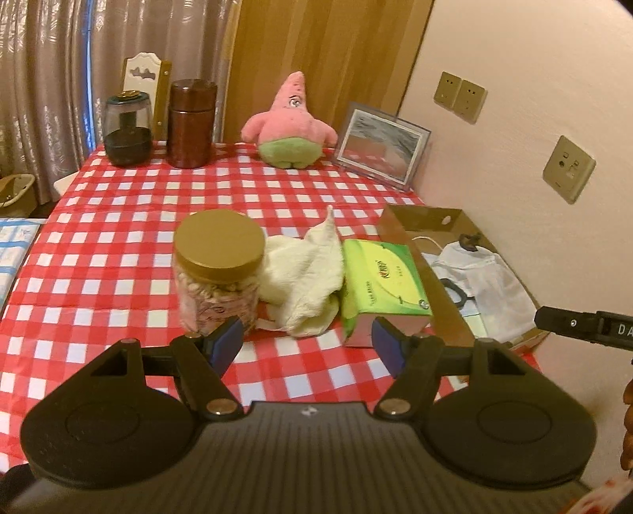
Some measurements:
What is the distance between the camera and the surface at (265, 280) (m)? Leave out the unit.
0.395
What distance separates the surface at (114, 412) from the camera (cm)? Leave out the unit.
4.8
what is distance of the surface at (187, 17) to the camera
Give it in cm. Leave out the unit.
103.1
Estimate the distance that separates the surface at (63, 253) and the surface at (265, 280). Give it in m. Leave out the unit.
0.348
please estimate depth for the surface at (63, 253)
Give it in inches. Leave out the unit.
14.3
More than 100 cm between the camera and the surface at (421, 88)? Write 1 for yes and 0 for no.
0
